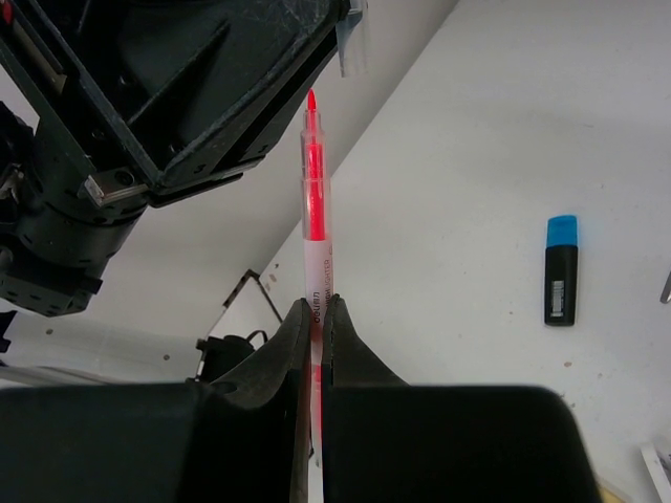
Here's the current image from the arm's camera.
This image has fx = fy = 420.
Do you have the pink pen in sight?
yes
